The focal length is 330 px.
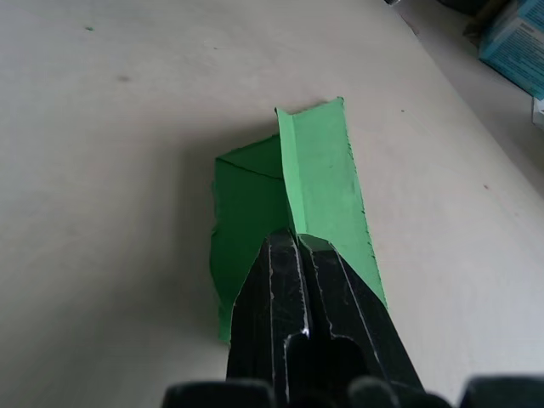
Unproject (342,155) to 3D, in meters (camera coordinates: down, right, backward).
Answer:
(-0.023, 0.035, -0.167)

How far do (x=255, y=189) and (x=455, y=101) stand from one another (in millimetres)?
218

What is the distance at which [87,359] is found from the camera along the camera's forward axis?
84 mm

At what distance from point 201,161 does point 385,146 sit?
112 mm

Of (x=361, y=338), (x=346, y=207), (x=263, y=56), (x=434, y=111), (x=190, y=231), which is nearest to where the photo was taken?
(x=361, y=338)

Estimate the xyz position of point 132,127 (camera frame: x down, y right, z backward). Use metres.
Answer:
(-0.029, -0.055, -0.130)

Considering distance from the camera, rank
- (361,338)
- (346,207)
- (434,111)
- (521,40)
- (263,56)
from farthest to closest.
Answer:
(521,40)
(434,111)
(263,56)
(346,207)
(361,338)

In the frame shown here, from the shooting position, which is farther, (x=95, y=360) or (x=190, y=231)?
(x=190, y=231)

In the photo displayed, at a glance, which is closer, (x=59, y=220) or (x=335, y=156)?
(x=59, y=220)

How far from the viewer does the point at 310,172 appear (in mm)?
153

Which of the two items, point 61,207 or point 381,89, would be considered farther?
point 381,89

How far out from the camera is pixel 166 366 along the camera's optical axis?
9.0 cm

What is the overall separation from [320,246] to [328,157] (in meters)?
0.09

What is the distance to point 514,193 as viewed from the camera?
0.22m

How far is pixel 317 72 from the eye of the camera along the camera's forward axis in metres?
0.21

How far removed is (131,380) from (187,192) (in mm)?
64

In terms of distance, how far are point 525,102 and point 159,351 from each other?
0.41 metres

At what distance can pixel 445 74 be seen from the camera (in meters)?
0.29

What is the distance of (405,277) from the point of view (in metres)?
0.14

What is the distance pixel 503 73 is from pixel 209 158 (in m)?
0.37

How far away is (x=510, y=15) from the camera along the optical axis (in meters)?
0.33

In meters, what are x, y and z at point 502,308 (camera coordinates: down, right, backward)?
(0.051, 0.108, -0.156)

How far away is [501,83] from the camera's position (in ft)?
1.11
